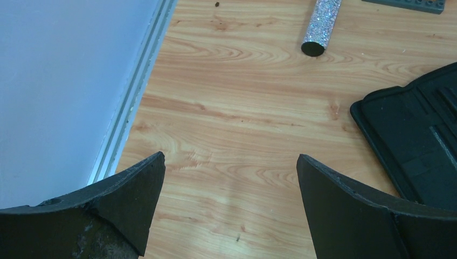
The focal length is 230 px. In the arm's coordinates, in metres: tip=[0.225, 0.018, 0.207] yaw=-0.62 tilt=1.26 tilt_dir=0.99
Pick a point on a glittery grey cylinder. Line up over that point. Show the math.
Glittery grey cylinder: at (314, 44)
Where the gripper would land: (249, 194)
Offset right in the image ≈ 0.110 m
Offset up in the image ≈ 0.225 m
Image right, in the arm's axes = (cos(yaw), sin(yaw)) = (cos(-0.62), sin(-0.62)) = (0.814, -0.581)
Image up, in the arm's axes = (-sin(yaw), cos(yaw)) = (0.581, 0.814)
Move = offset right * image right + offset up * image up = 0.110 * (0.814, -0.581) + 0.225 * (0.581, 0.814) = (0.220, 0.119) m
New position = tip + move = (0.225, 0.018) + (0.220, 0.119) = (0.445, 0.137) m
Distance to move = sqrt(0.220^2 + 0.119^2) = 0.250 m
Lined up to begin with (within 0.02 m)? 0.250 >= 0.02, so no
